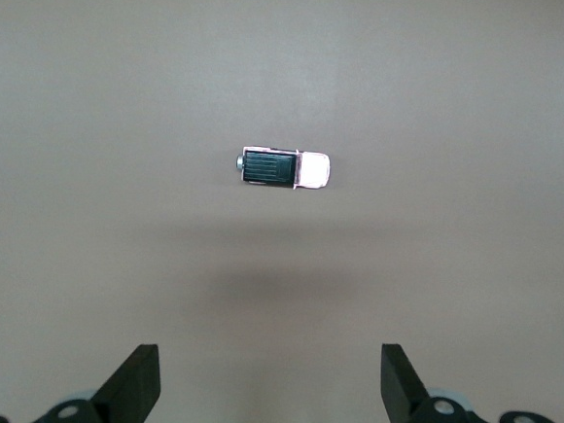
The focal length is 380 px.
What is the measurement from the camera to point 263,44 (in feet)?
1.712

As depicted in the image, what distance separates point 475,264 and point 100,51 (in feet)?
2.087

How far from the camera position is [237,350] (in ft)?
2.000

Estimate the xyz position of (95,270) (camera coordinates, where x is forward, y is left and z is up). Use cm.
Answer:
(59.2, 28.8, -9.2)

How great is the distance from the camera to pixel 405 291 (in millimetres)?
589

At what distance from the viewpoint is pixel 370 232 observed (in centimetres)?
57.6

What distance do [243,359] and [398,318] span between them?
0.258 metres

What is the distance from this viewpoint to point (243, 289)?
594 mm

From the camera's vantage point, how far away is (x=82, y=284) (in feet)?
1.956

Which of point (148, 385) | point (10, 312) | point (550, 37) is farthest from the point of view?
point (10, 312)

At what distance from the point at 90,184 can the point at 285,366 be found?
0.413m

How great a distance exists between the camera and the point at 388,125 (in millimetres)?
543

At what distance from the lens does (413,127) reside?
54.2 centimetres

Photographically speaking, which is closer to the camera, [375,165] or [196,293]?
[375,165]

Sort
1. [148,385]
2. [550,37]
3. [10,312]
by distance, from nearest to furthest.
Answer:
1. [148,385]
2. [550,37]
3. [10,312]

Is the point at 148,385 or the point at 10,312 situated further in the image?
the point at 10,312

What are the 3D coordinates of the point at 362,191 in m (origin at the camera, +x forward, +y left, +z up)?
(0.564, -0.121, 0.031)

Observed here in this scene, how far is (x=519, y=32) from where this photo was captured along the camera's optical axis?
512 millimetres

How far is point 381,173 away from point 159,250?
357mm

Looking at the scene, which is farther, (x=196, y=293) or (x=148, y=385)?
(x=196, y=293)

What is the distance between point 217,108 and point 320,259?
27.2cm

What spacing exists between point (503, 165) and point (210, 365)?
552mm

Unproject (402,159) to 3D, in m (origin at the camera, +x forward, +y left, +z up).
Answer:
(0.552, -0.178, 0.076)
